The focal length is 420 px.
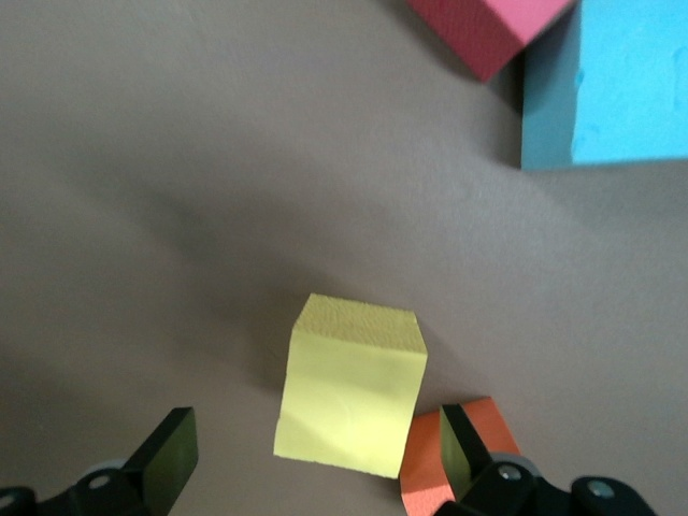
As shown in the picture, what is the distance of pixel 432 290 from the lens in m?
0.234

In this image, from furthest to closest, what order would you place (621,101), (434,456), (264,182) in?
(264,182)
(434,456)
(621,101)

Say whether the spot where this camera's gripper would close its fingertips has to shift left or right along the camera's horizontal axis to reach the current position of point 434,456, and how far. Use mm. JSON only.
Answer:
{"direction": "right", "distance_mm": 55}

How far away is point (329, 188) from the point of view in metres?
0.228

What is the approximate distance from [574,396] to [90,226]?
0.296 m

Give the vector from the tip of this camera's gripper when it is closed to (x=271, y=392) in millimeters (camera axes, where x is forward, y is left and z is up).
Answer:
(85, 34, -20)

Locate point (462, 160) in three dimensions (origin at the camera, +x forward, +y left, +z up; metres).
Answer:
(0.222, -0.062, 0.053)

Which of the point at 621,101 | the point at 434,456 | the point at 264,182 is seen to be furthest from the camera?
the point at 264,182

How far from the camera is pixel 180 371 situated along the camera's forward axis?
25.0cm

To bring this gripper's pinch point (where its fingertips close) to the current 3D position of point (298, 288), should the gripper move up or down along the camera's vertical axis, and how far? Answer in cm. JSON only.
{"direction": "up", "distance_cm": 4.3}

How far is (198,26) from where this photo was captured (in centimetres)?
21.8

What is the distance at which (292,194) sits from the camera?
22.9cm

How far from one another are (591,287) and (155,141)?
25.5cm

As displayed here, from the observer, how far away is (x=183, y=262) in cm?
23.9

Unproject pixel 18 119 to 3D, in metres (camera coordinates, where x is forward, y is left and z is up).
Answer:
(0.231, 0.183, 0.078)

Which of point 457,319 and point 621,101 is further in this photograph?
point 457,319

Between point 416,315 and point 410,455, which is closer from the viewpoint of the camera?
point 410,455

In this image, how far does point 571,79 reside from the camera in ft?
0.541

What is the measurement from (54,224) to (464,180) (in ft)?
0.771

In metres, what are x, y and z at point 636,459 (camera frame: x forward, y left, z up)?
(0.242, -0.171, -0.118)

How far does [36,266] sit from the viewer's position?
0.244 metres

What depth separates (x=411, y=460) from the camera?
20.9 centimetres

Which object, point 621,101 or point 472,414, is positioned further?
point 472,414

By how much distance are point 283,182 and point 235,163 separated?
28mm

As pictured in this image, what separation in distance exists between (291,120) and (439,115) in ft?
0.257

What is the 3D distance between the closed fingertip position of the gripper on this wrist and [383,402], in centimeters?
3.2

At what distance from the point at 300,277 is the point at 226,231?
1.94 inches
